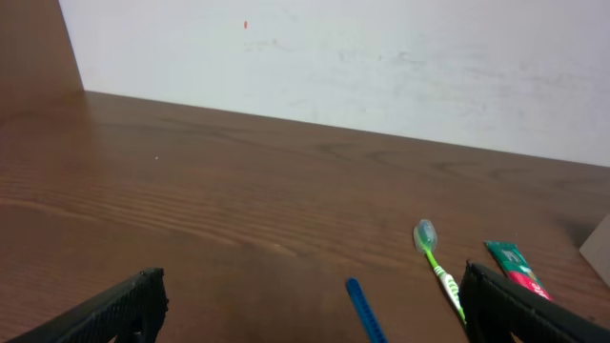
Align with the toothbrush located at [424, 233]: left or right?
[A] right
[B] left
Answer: [A]
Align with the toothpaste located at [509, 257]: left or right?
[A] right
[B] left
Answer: [A]
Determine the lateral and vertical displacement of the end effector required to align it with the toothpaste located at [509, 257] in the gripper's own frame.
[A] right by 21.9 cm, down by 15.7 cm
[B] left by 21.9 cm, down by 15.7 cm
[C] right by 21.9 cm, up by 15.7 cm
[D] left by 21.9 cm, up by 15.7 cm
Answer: [A]
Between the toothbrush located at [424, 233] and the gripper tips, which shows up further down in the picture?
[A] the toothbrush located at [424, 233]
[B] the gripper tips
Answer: [B]
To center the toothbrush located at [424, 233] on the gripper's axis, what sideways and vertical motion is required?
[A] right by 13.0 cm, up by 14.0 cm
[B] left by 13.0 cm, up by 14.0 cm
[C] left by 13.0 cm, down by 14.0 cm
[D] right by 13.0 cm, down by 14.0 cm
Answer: [D]
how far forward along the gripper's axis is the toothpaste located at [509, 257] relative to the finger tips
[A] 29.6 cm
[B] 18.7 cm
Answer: [B]
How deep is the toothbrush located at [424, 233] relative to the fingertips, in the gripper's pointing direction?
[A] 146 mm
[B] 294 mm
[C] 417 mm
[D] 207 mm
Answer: [D]
